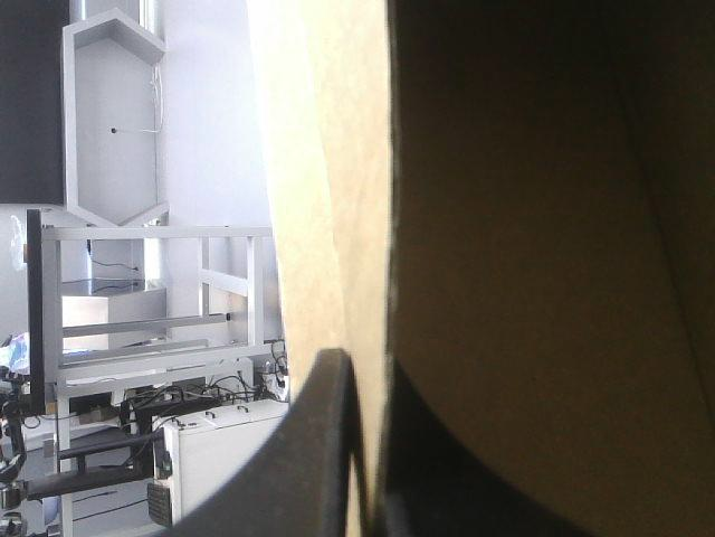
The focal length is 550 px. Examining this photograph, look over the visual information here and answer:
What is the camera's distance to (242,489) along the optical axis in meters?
0.07

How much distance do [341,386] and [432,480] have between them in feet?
0.10

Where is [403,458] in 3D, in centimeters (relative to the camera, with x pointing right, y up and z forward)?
(0.7, -2.9, 7.5)

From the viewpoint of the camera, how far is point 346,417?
0.09 m

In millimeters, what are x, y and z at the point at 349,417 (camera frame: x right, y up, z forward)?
(-1, -30, 93)

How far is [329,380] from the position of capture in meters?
0.10

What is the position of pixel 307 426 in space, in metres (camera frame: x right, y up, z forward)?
(-0.007, -0.028, 0.084)

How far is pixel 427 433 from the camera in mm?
82

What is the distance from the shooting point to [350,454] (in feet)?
0.30

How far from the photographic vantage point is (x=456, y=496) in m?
0.07

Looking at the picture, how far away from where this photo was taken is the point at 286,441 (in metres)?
0.08

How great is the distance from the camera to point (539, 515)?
0.201ft

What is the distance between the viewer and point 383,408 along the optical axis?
0.09 m
